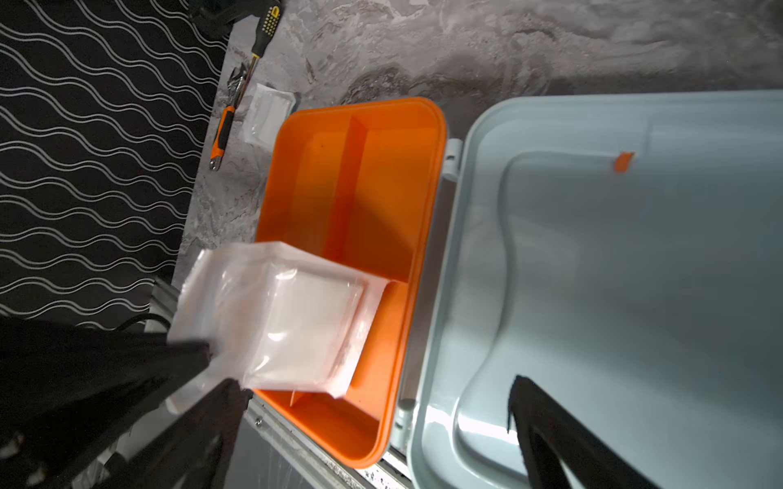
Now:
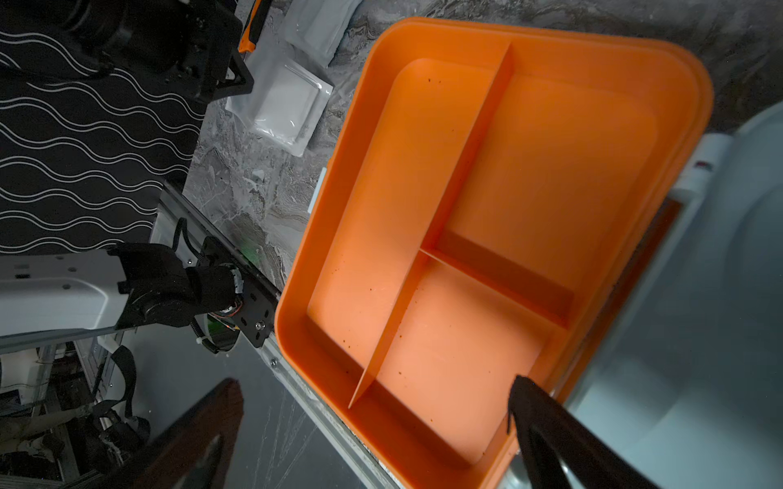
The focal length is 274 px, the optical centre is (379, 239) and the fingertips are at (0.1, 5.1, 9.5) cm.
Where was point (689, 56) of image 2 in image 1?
[429, 102]
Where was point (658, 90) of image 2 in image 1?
[429, 122]
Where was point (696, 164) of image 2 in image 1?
[447, 158]
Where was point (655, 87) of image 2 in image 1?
[427, 121]
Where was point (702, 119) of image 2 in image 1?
[442, 133]
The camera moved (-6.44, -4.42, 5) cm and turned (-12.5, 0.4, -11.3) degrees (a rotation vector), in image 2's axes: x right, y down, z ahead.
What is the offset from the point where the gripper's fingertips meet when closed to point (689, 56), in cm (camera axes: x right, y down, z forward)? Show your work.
In image 1: (429, 102)
Lens distortion: small
Without the rotation = (429, 102) rotated by (12.5, -0.4, 11.3) degrees = (470, 33)
Shift in x = 470 - 689 = -219 px
Pixels from centre = 470 - 379 = 91 px
Depth = (focal length * move right - pixels from centre * move ahead) / shift = (274 * (-6.44) - 91 * 5) / (-219) = (-1764.56 - 455) / (-219) = -2219.56 / (-219) = 10.1 cm
Right of the camera: about 11.5 cm
Down from the camera: about -6.3 cm
Offset = (right, down, depth) - fingertips = (11.5, -6.3, 10.1) - (0.1, 5.1, 9.5) = (11.4, -11.4, 0.6) cm
Between the fingers? no
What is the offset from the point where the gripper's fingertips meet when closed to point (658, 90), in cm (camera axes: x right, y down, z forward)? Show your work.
In image 1: (429, 122)
Lens distortion: small
Without the rotation = (429, 122) rotated by (12.5, -0.4, 11.3) degrees = (464, 58)
Shift in x = 464 - 658 = -194 px
Pixels from centre = 464 - 379 = 85 px
Depth = (focal length * move right - pixels from centre * move ahead) / shift = (274 * (-6.44) - 85 * 5) / (-194) = (-1764.56 - 425) / (-194) = -2189.56 / (-194) = 11.3 cm
Right of the camera: about 11.6 cm
Down from the camera: about -5.8 cm
Offset = (right, down, depth) - fingertips = (11.6, -5.8, 11.3) - (0.1, 5.1, 9.5) = (11.5, -10.9, 1.8) cm
Between the fingers? no
